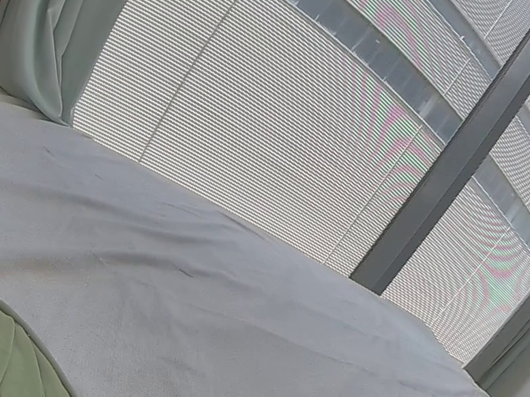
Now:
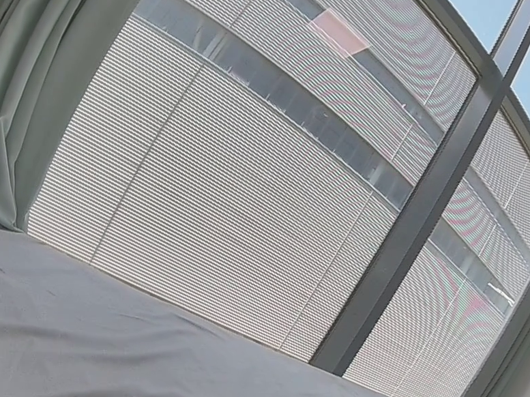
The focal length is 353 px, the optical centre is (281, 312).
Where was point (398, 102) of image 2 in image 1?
[455, 29]
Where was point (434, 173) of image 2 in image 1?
[486, 109]
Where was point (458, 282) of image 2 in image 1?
[500, 227]
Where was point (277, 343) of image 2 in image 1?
[317, 258]
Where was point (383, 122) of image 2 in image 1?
[439, 47]
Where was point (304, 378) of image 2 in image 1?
[343, 288]
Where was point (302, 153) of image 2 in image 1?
[354, 69]
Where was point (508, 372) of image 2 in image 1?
out of view
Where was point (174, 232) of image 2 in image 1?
[219, 140]
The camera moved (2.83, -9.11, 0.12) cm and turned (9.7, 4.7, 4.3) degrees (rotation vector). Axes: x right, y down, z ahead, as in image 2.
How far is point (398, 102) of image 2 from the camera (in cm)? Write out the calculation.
In image 1: (455, 29)
Lens distortion: too large to triangulate
Depth by eye: about 132.2 cm
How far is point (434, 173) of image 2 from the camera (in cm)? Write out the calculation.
In image 1: (486, 109)
Lens distortion: too large to triangulate
Depth by eye: about 144.8 cm
